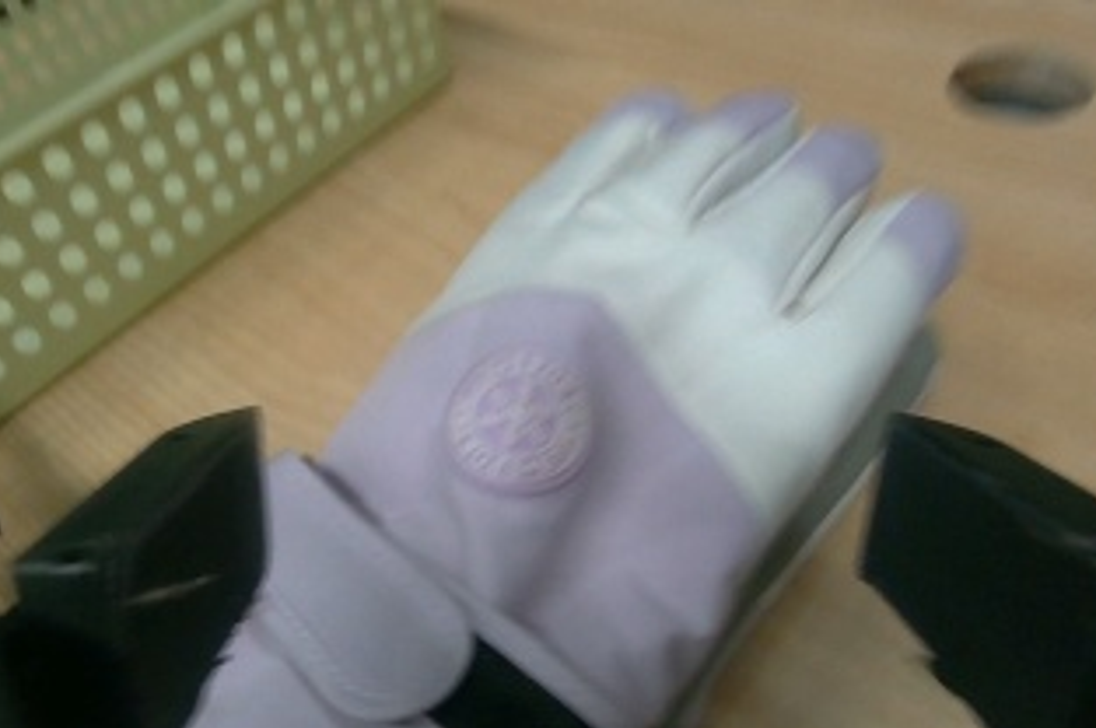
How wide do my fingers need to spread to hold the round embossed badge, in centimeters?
3 cm

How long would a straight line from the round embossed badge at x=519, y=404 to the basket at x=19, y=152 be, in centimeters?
19 cm

